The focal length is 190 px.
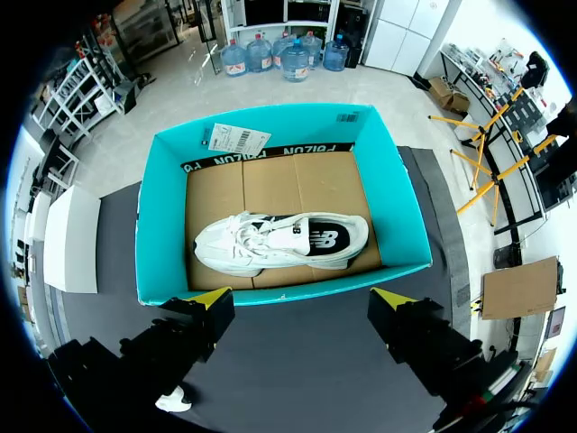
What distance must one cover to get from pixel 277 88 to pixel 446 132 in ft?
6.490

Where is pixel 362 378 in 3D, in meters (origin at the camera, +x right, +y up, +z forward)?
(0.130, -0.333, 0.286)

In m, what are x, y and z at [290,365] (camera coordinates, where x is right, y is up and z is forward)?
(-0.022, -0.280, 0.292)

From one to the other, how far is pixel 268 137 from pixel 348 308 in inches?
14.19

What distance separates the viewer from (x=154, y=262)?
22.2 cm

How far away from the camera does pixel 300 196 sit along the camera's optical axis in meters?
0.382

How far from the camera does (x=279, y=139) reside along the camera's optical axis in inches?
13.51

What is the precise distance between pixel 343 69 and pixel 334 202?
7.708 feet

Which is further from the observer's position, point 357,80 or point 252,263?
point 357,80

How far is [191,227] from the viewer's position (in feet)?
1.136

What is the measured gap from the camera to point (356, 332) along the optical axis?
31.7cm

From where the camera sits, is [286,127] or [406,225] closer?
[406,225]

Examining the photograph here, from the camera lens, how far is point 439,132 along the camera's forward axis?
5.078 ft

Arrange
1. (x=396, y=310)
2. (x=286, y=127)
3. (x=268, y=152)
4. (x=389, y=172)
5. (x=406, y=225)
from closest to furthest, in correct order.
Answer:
(x=396, y=310), (x=406, y=225), (x=389, y=172), (x=286, y=127), (x=268, y=152)

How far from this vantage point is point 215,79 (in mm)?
1583

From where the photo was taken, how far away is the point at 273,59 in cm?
156.4

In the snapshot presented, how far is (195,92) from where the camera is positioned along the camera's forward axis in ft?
4.970

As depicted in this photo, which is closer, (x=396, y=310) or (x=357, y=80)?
(x=396, y=310)

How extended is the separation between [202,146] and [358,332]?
47.5 centimetres

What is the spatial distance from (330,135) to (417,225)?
0.241 m

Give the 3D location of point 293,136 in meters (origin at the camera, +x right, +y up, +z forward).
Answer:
(-0.017, 0.166, 0.343)

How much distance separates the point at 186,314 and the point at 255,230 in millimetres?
215

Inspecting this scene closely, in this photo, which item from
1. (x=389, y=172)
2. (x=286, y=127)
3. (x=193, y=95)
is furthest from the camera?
(x=193, y=95)
